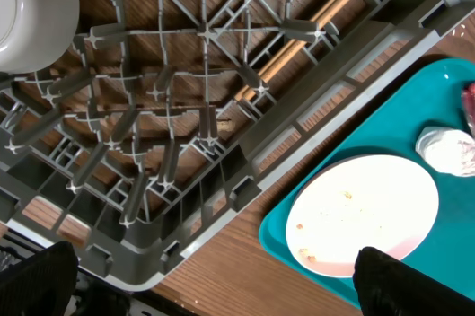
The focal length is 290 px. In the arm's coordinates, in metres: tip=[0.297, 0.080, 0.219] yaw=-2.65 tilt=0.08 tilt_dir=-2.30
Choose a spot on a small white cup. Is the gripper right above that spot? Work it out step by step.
Small white cup: pixel (5, 24)
Going straight down, the gripper lands at: (201, 97)
Gap right in the picture ≈ -0.120 m
Gap up in the picture ≈ 0.069 m
Picture right, in the arm's axes = (cos(yaw), sin(yaw)) = (cos(-2.65), sin(-2.65)) = (-0.882, -0.472)
Picture up, in the arm's axes = (-sin(yaw), cos(yaw)) = (0.472, -0.882)
Move = gap right × picture right + gap up × picture up = -0.120 × (-0.882, -0.472) + 0.069 × (0.472, -0.882) = (0.138, -0.004) m
Target = tip + move = (0.297, 0.080) + (0.138, -0.004) = (0.435, 0.076) m
Distance to move = √(0.138² + (-0.004)²) = 0.138 m
Lined up (within 0.02 m)? 0.138 ≥ 0.02, so no
